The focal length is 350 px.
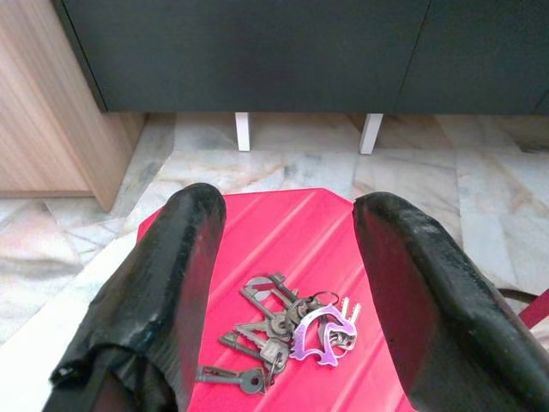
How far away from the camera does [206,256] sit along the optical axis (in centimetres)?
8.1

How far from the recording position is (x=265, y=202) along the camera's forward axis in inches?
17.02

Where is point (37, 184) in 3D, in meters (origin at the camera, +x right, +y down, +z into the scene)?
(-0.622, -0.053, 0.905)

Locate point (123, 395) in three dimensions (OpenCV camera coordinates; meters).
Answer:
(-0.025, 0.031, 0.057)

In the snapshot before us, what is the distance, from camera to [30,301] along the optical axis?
824 millimetres

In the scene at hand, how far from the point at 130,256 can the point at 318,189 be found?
0.397 m

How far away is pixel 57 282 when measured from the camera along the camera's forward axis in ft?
2.801

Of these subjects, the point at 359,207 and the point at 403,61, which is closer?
the point at 359,207

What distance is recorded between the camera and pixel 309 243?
391 mm

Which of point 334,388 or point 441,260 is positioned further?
point 334,388

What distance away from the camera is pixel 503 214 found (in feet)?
3.282

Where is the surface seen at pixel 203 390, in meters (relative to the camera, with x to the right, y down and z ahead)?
(-0.060, 0.158, 0.294)

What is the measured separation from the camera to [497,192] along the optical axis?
105.3 cm

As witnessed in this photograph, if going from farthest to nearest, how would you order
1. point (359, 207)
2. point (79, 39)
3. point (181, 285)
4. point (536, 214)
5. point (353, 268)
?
point (536, 214)
point (79, 39)
point (353, 268)
point (359, 207)
point (181, 285)

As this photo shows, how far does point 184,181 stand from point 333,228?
0.757m

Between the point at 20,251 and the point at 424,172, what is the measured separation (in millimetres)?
1190

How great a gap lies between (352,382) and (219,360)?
0.387ft

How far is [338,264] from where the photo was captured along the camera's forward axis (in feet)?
1.226

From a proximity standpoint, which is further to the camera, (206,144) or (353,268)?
(206,144)

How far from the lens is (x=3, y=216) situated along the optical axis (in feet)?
3.220

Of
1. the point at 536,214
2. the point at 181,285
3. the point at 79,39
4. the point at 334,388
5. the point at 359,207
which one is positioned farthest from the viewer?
the point at 536,214

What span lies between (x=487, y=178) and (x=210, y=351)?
3.587ft

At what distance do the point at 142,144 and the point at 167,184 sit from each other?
0.715 ft
